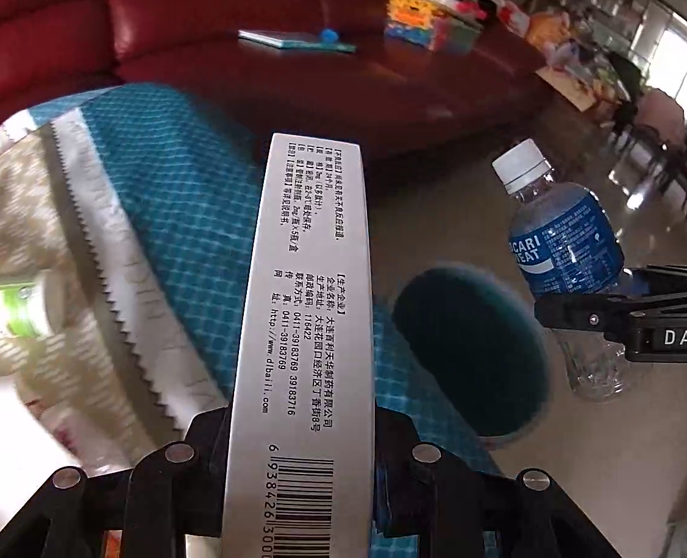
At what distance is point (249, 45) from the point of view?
84.6cm

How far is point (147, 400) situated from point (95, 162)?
0.900ft

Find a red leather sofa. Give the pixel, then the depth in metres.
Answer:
(66, 11), 0.561 metres

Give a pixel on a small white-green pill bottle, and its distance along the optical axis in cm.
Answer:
(5, 305), 17.9 cm

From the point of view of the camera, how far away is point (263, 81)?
711 mm

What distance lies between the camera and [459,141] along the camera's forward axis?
109.1cm

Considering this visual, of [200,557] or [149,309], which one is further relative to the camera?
[149,309]

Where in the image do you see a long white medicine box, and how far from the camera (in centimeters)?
[304,359], 8.7 centimeters

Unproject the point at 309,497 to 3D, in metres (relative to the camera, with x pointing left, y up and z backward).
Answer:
(0.006, -0.047, -0.070)

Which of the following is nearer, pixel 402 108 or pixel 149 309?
pixel 149 309

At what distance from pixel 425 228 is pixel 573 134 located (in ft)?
3.574

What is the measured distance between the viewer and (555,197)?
6.56 inches

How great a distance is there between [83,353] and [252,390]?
217mm

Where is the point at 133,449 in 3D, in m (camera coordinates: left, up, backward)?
(0.129, -0.107, -0.190)

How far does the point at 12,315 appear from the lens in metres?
0.182

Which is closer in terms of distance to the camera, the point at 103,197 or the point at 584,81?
the point at 103,197

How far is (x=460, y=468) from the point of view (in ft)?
0.242

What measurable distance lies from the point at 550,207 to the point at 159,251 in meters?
0.281

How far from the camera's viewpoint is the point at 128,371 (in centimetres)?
21.5

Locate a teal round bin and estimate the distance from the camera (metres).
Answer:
[475, 346], 0.520 metres

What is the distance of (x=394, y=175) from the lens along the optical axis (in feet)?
3.131
